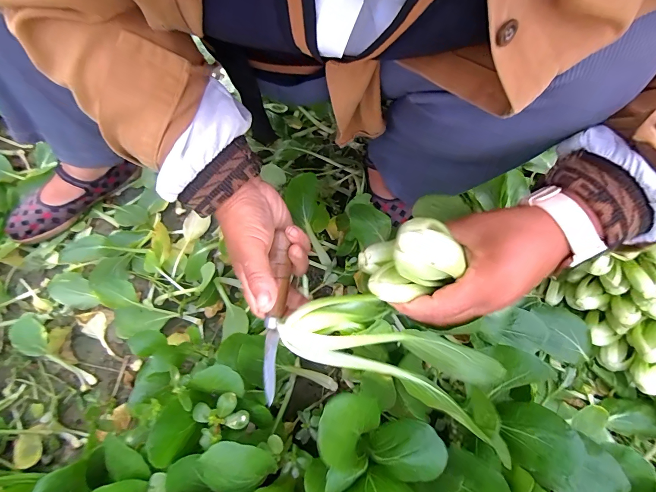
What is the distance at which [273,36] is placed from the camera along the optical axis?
0.735 feet

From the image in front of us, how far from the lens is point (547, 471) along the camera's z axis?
31.2cm

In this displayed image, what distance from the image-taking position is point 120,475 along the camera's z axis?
0.321 m

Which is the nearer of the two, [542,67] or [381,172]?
[542,67]

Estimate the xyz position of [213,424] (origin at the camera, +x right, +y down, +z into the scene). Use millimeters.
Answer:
(-114, 179, 335)

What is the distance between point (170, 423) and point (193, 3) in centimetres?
35.0

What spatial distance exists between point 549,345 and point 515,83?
398 millimetres

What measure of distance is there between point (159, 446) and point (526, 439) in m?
0.357

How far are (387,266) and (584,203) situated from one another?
15.4cm

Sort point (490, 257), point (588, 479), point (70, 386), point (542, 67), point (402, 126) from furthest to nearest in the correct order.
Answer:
point (70, 386) > point (402, 126) > point (588, 479) > point (490, 257) > point (542, 67)

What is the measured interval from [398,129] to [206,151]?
0.868 ft

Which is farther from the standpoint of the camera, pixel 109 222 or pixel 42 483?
pixel 109 222

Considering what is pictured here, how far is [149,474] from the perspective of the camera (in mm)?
321

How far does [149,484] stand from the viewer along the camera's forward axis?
0.320m

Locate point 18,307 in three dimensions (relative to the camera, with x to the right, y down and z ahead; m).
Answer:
(-0.525, 0.105, 0.569)

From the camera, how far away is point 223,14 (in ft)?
0.700

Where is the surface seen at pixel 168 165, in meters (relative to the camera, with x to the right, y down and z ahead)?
(-0.131, -0.066, 0.276)

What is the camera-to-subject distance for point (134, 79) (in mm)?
254

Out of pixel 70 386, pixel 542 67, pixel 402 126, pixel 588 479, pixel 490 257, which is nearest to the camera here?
pixel 542 67

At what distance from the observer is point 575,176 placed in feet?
0.851

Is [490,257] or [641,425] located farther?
[641,425]

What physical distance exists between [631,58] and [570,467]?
0.343 m

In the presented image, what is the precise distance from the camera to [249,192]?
0.302 metres
